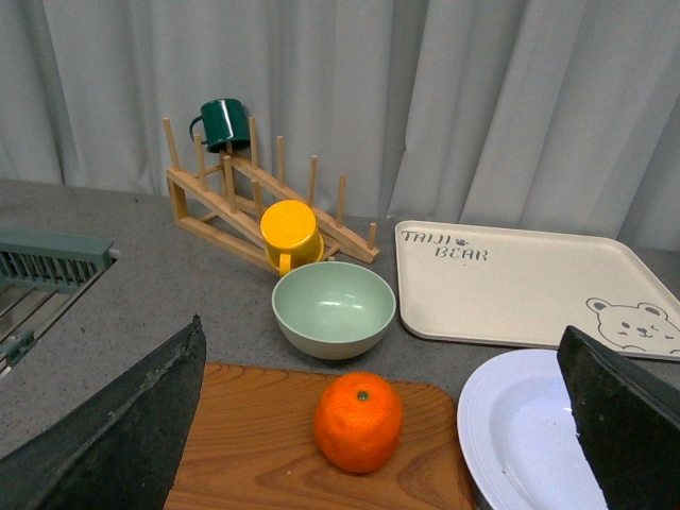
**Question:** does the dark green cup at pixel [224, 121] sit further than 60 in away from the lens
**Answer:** No

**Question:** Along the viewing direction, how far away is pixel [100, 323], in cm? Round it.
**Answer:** 50 cm

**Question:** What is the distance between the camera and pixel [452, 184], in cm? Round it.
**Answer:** 72 cm

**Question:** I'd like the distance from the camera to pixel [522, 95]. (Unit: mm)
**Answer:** 609 mm

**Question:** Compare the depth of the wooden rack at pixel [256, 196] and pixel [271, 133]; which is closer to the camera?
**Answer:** The wooden rack at pixel [256, 196]

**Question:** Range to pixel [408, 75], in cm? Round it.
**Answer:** 64 cm

